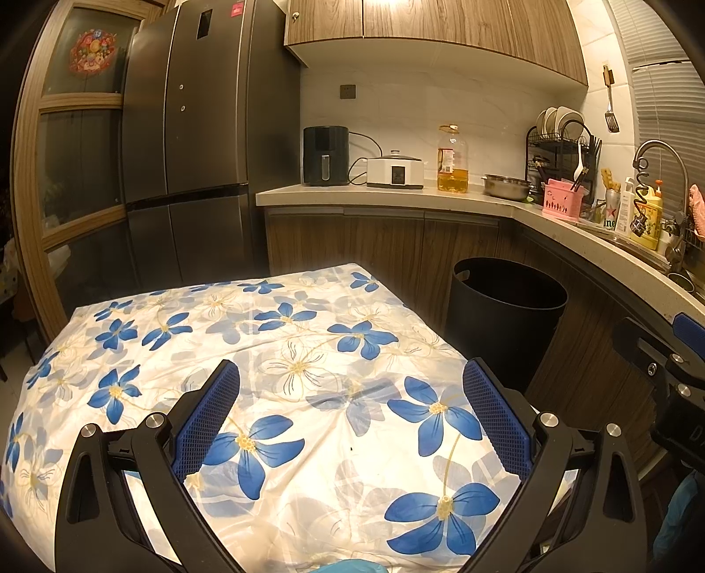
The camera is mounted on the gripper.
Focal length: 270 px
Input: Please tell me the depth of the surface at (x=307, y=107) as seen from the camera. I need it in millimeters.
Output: 1265
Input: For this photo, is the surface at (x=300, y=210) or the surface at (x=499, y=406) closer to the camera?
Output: surface at (x=499, y=406)
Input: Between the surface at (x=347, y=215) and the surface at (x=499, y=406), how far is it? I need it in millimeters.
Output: 939
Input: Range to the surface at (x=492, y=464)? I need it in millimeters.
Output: 198
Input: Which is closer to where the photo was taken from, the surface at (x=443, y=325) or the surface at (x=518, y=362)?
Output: surface at (x=518, y=362)
